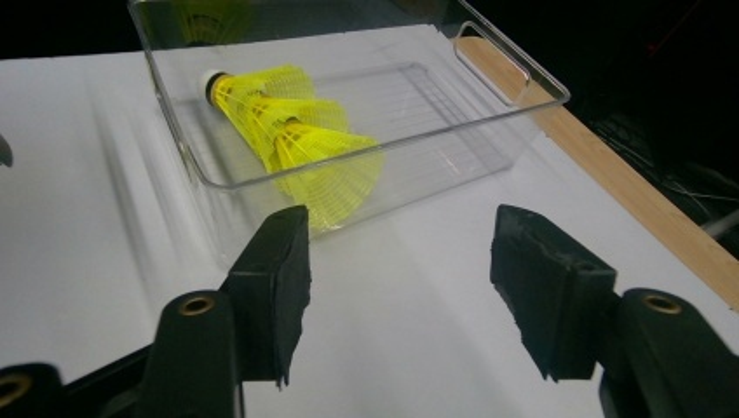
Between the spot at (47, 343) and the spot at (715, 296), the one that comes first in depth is the spot at (47, 343).
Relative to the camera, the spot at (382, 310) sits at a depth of 22.4 cm.
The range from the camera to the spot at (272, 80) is 24.1 cm.
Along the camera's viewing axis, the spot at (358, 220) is 25.3 cm out.
